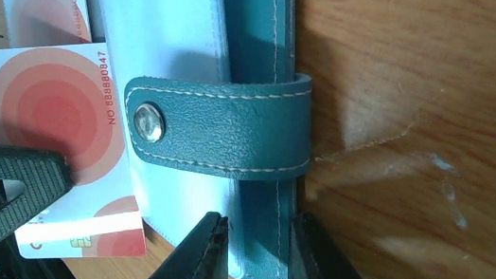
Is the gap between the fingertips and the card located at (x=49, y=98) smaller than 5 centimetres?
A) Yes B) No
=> B
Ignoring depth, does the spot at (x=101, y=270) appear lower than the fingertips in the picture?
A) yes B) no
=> A
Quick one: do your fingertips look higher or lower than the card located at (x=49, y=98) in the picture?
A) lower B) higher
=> A
